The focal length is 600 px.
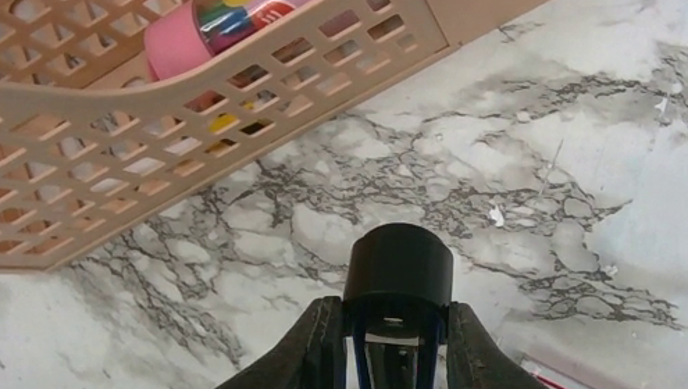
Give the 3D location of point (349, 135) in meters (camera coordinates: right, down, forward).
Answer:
(0.004, -0.028, 0.299)

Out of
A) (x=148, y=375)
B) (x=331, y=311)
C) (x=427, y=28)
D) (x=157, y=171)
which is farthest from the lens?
(x=148, y=375)

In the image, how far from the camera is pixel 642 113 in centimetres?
25.2

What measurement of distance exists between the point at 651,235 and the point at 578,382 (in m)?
0.071

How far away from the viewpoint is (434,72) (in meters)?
0.287

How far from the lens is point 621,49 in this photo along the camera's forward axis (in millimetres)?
258

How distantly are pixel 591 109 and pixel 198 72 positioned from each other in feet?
0.540

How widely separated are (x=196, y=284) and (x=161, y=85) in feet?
0.415

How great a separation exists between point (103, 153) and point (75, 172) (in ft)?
0.187

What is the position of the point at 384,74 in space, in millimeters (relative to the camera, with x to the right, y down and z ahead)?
(19, -55, 282)

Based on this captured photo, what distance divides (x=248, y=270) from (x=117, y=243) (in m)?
0.079

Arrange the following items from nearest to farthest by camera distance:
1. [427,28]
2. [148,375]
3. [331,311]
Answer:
1. [331,311]
2. [427,28]
3. [148,375]

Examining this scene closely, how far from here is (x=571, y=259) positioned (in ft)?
0.837

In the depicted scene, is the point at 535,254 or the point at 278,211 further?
the point at 278,211

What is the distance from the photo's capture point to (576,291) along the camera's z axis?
0.253 metres

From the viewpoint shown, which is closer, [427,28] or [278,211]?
[427,28]

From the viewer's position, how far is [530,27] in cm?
27.4

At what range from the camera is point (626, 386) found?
241mm

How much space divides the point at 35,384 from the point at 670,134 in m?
0.351

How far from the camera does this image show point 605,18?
262 mm

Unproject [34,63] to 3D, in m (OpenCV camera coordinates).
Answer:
(-0.150, -0.063, 0.319)

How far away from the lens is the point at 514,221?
0.266m
